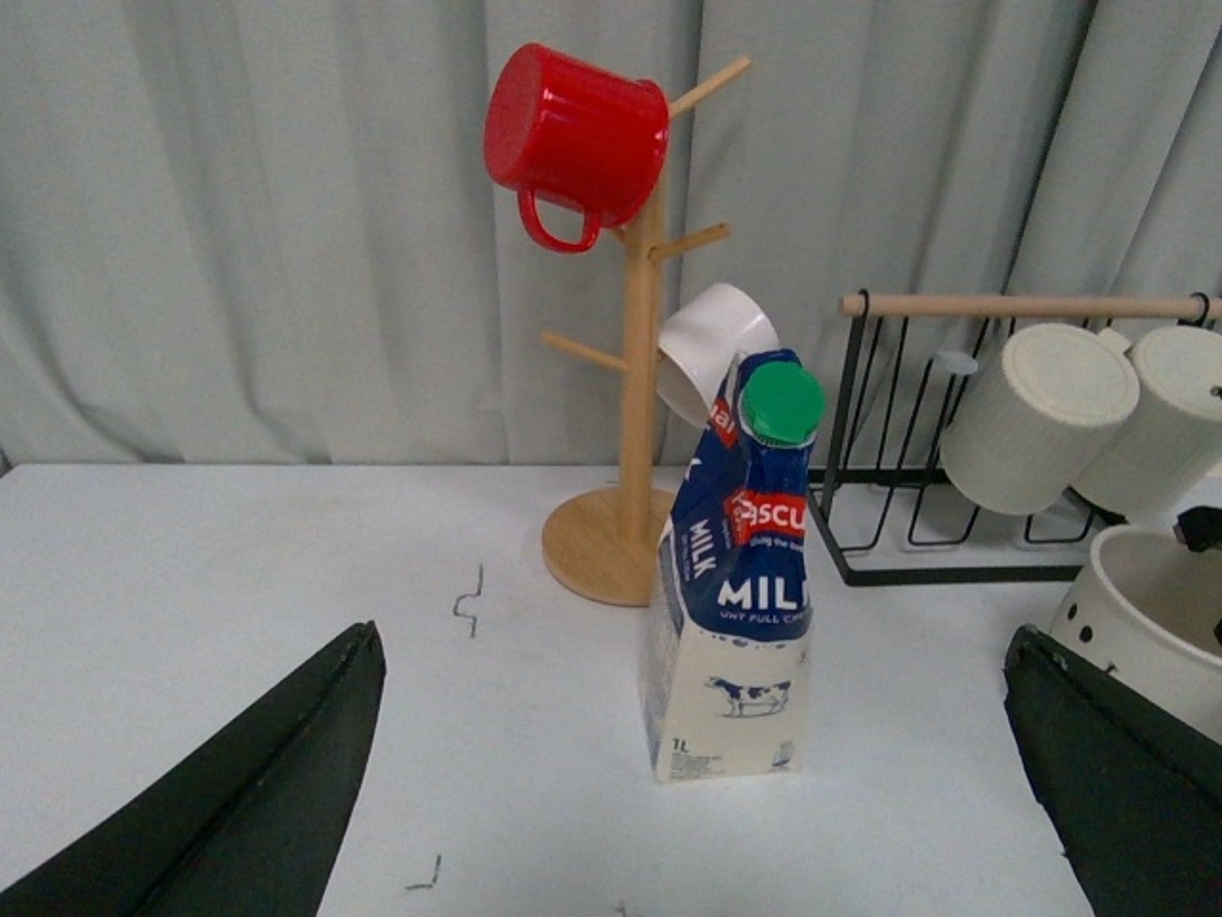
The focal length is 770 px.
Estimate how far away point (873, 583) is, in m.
0.514
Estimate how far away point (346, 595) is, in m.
0.494
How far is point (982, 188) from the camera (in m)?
0.491
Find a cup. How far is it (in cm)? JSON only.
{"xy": [575, 132], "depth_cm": 34.2}
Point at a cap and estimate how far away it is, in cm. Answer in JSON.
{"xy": [783, 396], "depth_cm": 28.1}
